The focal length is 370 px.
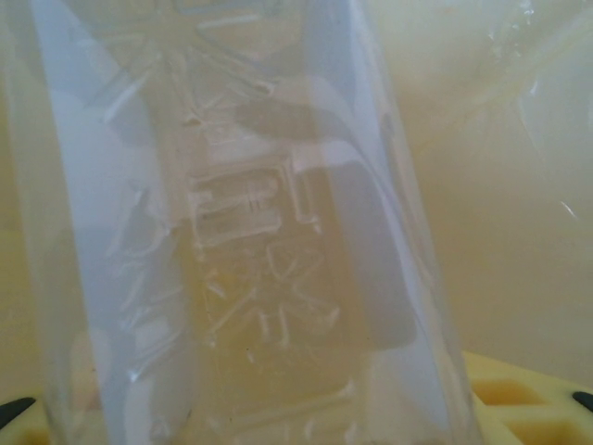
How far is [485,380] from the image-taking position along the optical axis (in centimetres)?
7.0

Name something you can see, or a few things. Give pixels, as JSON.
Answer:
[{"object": "clear bottle", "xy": [259, 241]}]

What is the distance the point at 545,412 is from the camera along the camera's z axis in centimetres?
5.7
